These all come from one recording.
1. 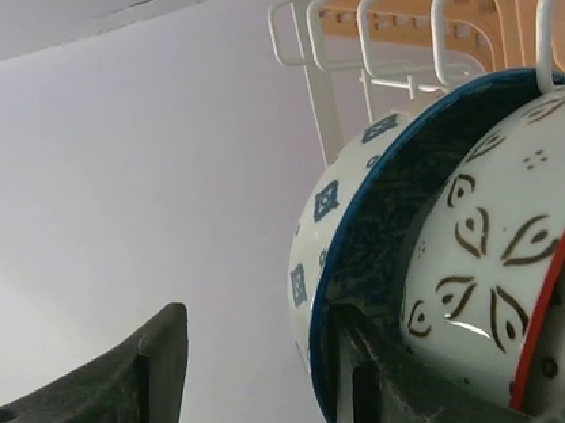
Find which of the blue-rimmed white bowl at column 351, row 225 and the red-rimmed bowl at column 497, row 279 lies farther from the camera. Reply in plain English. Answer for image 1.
The blue-rimmed white bowl sits farther back.
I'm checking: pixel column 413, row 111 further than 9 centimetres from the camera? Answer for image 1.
yes
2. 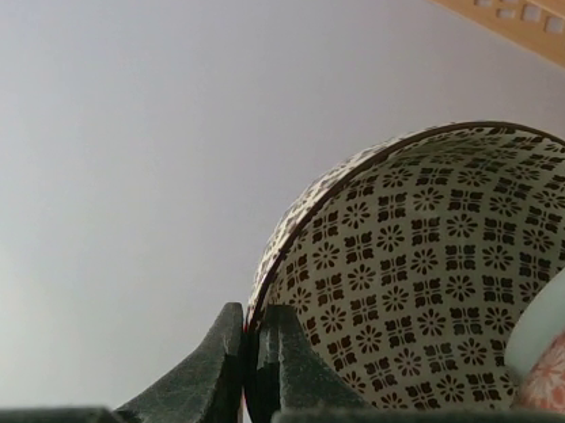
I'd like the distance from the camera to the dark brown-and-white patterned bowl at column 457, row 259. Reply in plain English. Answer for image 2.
18.4 centimetres from the camera.
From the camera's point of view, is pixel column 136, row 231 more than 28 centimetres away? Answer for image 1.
yes
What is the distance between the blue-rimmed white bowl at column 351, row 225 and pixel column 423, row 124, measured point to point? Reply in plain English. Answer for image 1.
Around 2.9 centimetres.
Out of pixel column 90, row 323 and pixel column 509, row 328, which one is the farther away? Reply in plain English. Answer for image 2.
Pixel column 90, row 323, it's more distant.
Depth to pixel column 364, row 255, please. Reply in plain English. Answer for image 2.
Around 17.8 centimetres.
